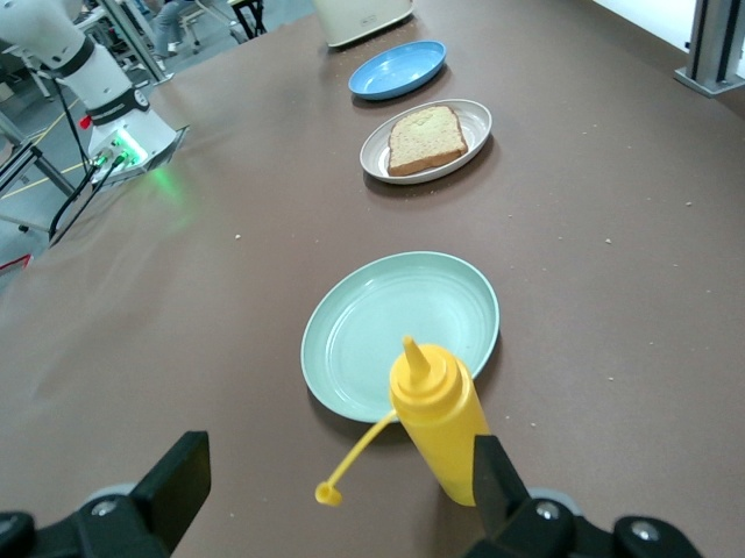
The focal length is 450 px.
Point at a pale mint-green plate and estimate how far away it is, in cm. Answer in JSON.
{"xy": [431, 297], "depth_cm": 47.1}
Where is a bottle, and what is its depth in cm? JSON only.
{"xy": [433, 392], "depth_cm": 23.0}
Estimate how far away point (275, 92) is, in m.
1.100
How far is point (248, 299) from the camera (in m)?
0.584
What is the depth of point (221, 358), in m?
0.527
